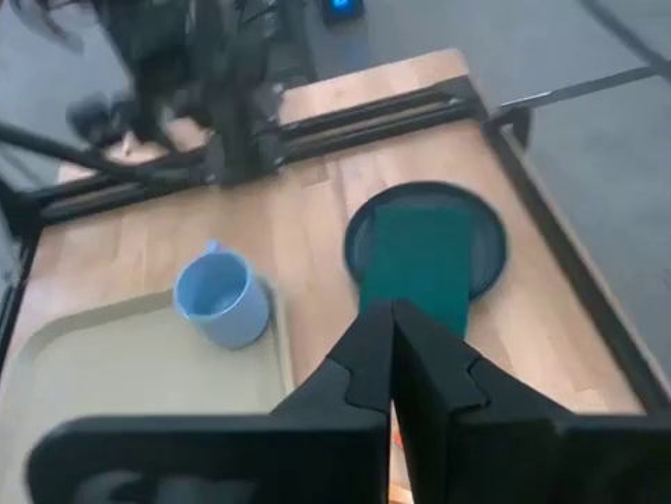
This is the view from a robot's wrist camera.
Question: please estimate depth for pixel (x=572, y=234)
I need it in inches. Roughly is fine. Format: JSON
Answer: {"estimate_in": 21}

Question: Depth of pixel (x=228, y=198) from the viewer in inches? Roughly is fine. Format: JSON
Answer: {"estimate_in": 27}

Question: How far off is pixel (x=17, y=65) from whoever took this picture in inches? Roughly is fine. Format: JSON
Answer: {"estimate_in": 108}

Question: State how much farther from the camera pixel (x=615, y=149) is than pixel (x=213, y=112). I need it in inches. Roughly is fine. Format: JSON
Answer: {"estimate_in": 43}

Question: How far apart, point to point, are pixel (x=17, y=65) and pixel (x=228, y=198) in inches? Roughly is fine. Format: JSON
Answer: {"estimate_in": 115}

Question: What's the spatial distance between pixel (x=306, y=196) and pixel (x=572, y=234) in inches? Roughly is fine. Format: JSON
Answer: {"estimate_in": 14}

